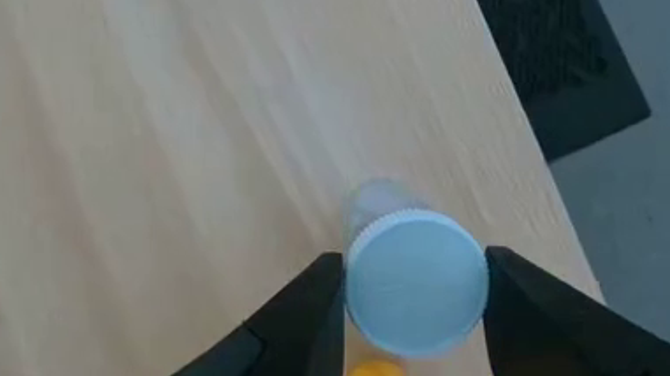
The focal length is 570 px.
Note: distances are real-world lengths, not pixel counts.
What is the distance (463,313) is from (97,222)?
5.20 inches

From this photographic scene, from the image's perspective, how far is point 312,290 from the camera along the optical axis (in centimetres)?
8.6

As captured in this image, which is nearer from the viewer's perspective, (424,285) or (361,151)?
(424,285)

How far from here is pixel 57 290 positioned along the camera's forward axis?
0.184 meters

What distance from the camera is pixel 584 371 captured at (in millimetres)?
66

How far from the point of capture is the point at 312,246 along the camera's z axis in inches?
7.45

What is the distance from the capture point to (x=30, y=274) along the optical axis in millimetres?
185

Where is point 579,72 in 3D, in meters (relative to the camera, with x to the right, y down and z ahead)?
(0.266, -0.125, 0.604)

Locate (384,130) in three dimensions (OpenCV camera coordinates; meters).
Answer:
(0.017, -0.020, 0.193)

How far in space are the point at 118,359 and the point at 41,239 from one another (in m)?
0.046

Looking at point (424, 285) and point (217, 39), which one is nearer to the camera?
point (424, 285)

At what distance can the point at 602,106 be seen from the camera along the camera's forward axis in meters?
0.605

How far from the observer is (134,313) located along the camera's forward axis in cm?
18.5

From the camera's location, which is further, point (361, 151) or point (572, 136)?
point (572, 136)

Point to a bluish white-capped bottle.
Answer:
(419, 282)

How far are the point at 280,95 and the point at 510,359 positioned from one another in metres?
0.128

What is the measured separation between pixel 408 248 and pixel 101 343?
0.127 meters

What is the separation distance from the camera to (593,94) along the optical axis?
1.985 ft
